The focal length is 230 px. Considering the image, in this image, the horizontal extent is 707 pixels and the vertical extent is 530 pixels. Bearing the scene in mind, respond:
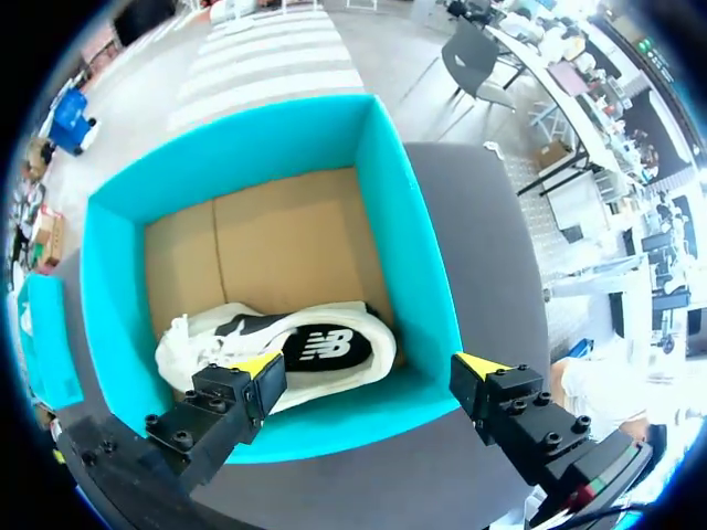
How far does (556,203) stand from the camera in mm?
1406

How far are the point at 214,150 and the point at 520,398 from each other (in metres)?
0.300

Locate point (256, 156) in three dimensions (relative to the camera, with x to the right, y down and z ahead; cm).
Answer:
(-12.9, -13.3, 22.1)

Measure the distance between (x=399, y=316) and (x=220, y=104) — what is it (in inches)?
70.70

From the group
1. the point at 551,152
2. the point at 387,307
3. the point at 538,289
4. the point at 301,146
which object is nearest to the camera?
the point at 301,146

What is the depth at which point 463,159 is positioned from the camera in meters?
0.364

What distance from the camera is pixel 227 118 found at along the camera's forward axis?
15.0cm

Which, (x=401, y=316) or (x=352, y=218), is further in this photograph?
(x=352, y=218)

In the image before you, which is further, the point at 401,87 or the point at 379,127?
the point at 401,87

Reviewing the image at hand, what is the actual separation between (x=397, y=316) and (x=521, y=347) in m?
0.261

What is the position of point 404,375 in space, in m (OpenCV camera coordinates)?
(0.042, 0.123, 0.253)

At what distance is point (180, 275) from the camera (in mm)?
243

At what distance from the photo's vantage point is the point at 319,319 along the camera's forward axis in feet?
0.644

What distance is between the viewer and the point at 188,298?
243 millimetres

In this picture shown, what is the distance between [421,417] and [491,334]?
234mm

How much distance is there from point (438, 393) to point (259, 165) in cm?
31.4

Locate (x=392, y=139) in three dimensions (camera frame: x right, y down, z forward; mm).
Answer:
(21, -116, 180)

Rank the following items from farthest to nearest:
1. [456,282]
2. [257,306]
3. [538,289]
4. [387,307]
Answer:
[538,289] → [456,282] → [387,307] → [257,306]

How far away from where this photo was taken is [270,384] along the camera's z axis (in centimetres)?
8.8

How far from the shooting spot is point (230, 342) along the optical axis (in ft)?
0.558

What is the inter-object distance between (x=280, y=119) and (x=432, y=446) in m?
0.480

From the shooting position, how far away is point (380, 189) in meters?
0.236

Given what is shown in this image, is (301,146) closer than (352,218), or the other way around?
(301,146)
